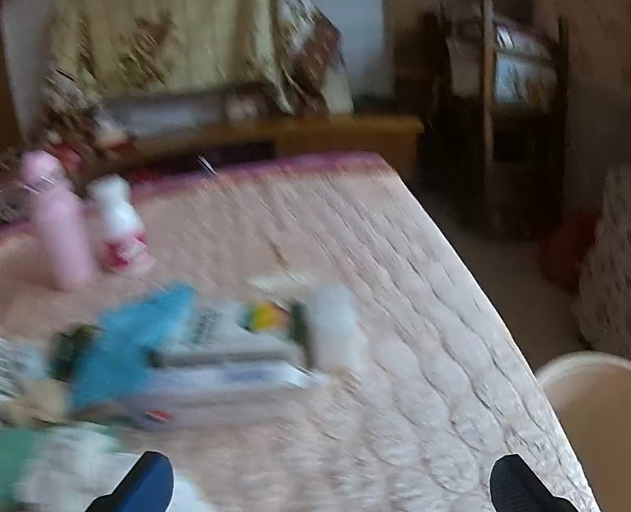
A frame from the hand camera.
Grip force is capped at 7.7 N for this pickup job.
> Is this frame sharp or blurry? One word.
Blurry
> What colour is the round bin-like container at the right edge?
It's a cream or beige colour.
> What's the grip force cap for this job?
The grip force cap is 7.7 N.
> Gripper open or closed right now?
The gripper is open.
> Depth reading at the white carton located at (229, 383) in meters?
0.198 m
